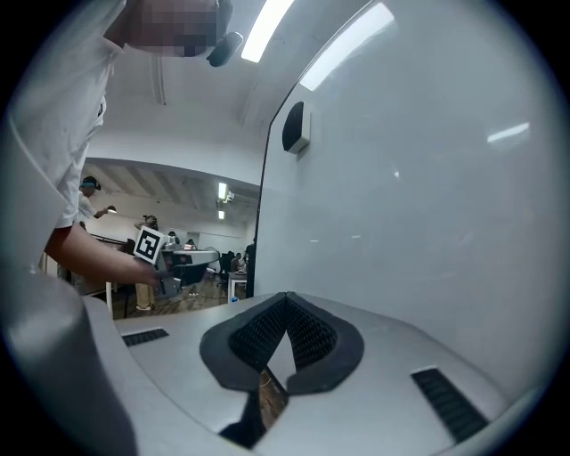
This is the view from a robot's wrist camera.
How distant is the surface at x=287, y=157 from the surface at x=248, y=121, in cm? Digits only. 233.4
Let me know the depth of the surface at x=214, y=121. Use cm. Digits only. 176.9
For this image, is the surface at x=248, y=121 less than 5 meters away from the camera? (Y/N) Y
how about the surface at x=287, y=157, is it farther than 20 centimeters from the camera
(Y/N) Y
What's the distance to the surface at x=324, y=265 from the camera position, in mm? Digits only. 160
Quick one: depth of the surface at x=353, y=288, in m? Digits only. 0.119
